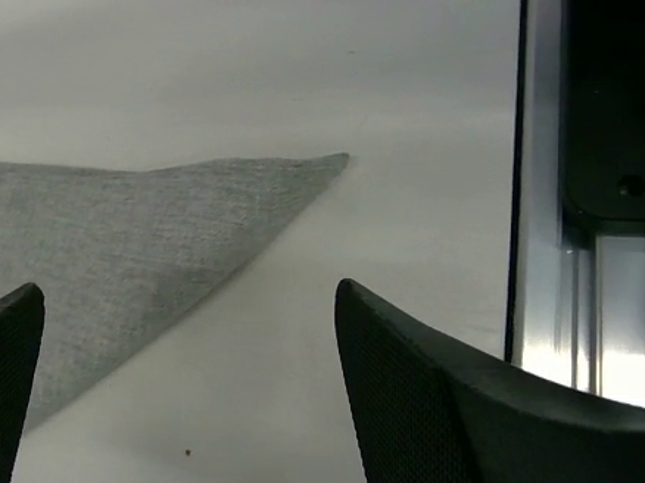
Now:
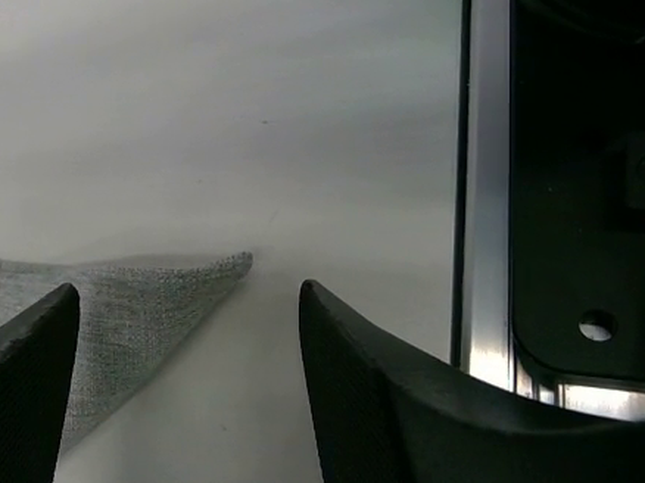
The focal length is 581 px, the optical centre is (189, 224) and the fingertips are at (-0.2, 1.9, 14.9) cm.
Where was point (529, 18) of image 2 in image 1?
out of view
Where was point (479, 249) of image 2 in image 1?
[534, 141]
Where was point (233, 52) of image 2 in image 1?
out of view
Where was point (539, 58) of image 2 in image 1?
out of view
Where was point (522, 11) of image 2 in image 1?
out of view
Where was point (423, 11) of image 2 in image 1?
out of view
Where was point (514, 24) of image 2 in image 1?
out of view
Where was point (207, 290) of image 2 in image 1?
[302, 187]
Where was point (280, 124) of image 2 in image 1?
[365, 53]
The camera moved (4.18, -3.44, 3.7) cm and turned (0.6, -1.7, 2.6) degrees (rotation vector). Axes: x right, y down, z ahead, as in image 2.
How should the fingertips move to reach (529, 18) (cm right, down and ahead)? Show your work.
In image 1: out of view, so can't triangulate
Depth ~ 13.6 cm
Right of the camera ~ 8.1 cm
Down from the camera ~ -4.9 cm
From the fingertips = (right, down, depth) - fingertips = (8.1, -4.9, 13.6) - (-0.2, 1.9, 14.9) = (8.3, -6.8, -1.3) cm
Between the fingers? no
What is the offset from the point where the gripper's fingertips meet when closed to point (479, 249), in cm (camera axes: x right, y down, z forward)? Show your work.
In image 1: (534, 141)
Lens distortion: small
Without the rotation = (534, 141) rotated by (-0.6, 1.7, -2.6) degrees = (553, 130)
Parallax in y = 130 - 249 = -119 px
Pixels from centre = 130 - 224 = -94 px
Depth = (focal length * move down - pixels from centre * move ahead) / parallax = (581 * (-3.44) - (-94) * 3.7) / (-119) = (-1998.64 - (-347.8)) / (-119) = -1650.84 / (-119) = 13.9 cm
Right of the camera = (x - centre x) * depth / focal length = (479 - 189) * 13.9 / 581 = 6.9 cm
Down from the camera = (y - centre y) * depth / focal length = (249 - 224) * 13.9 / 581 = 0.6 cm
From the fingertips = (right, down, depth) - fingertips = (6.9, 0.6, 13.9) - (-0.2, 1.9, 14.9) = (7.1, -1.3, -1.0) cm
Between the fingers? no
